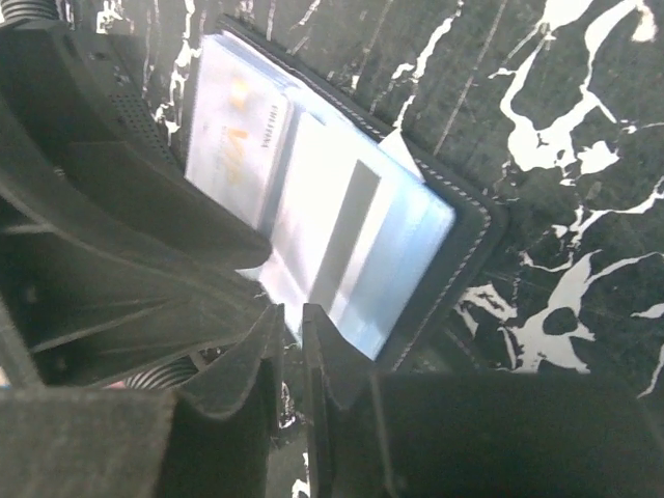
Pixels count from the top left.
Assess if the spot at pixel 475,82 is at a larger distance from the camera than the spot at pixel 366,173. Yes or no? no
How far back from the lens is the spot at pixel 370,280? [centimeters] Roughly 15.4 centimetres.
Does the spot at pixel 70,26 lie farther from the camera than the spot at pixel 110,258? Yes or no? yes
How far into the scene is the spot at pixel 38,166, counting from the camera? [centimeters] 11.1 centimetres from the camera.
the depth at the spot at pixel 537,332? [centimeters] Somewhere near 12.5 centimetres.
